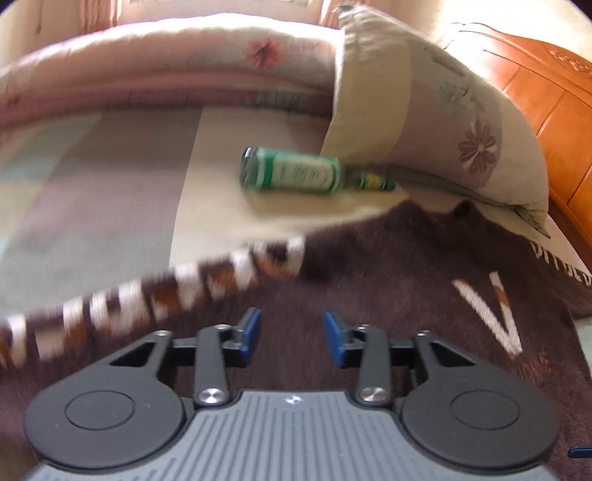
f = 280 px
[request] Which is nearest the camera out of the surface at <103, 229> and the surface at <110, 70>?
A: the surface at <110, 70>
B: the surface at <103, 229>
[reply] B
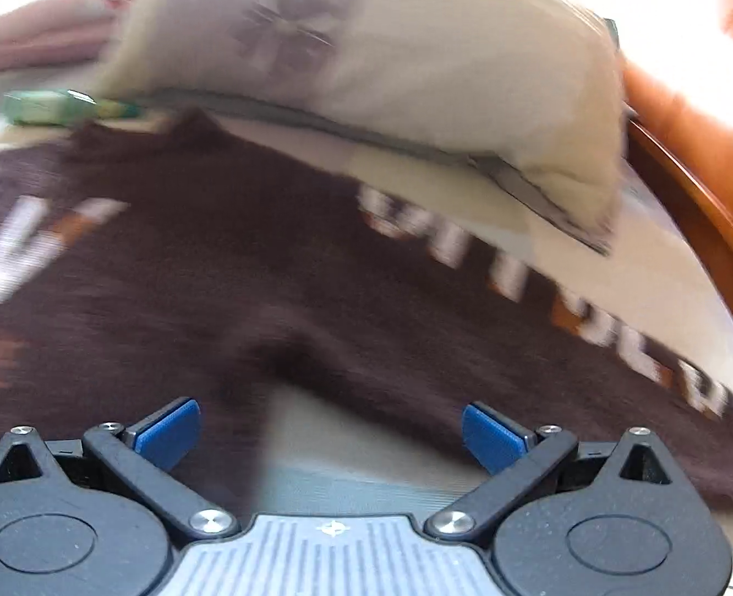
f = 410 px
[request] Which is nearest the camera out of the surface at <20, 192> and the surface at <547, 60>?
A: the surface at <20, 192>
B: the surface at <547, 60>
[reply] A
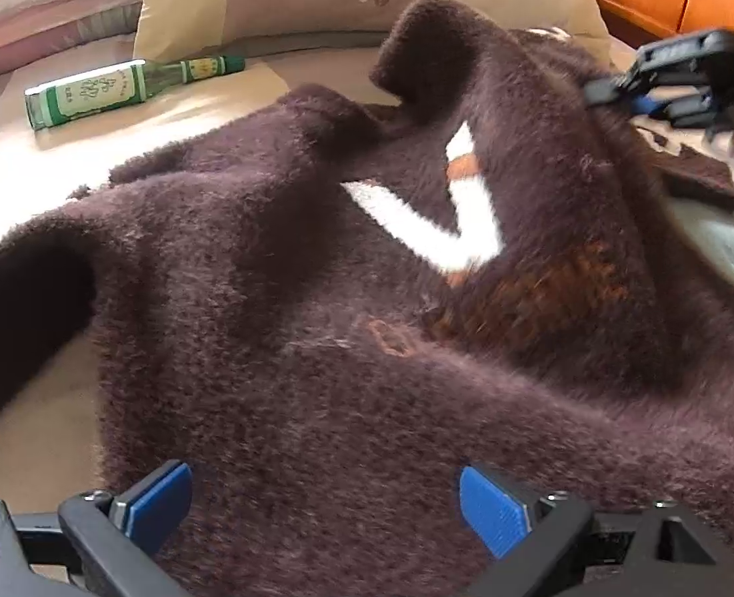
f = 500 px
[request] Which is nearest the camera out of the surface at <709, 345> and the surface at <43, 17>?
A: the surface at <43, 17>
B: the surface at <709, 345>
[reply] B
